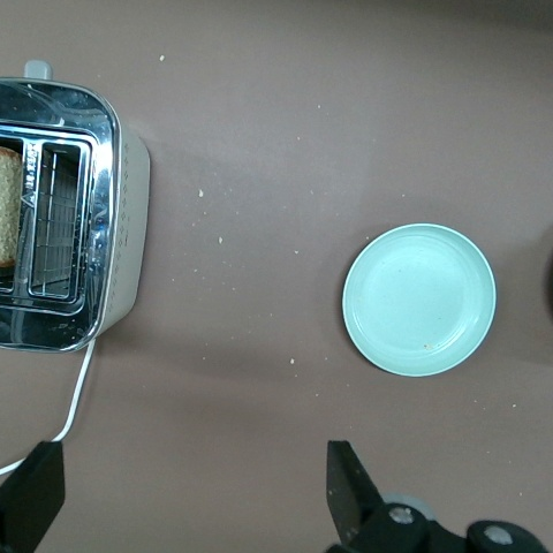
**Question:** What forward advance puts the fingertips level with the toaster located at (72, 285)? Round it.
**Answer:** about 0.25 metres

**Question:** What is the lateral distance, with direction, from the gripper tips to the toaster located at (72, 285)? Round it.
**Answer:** left 0.13 metres

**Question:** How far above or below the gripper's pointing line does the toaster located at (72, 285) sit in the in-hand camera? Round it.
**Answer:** up 0.04 metres

